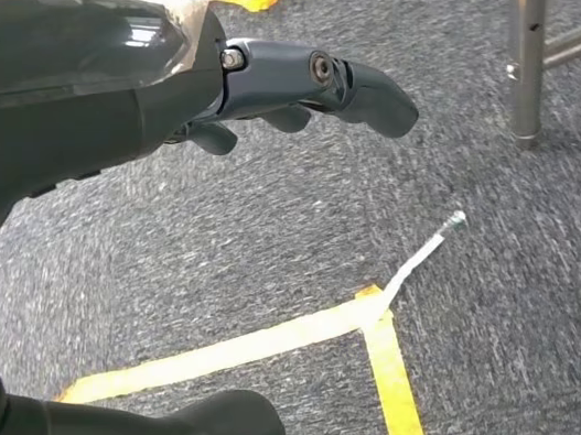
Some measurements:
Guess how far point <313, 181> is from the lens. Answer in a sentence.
Point <313, 181> appears at a camera distance of 72.6 cm.
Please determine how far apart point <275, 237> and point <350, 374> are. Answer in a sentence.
The Euclidean distance from point <275, 237> to point <350, 374> measures 23.2 cm.
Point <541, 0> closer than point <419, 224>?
Yes
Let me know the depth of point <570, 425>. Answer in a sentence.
From the lens, point <570, 425> is about 46.7 cm away.
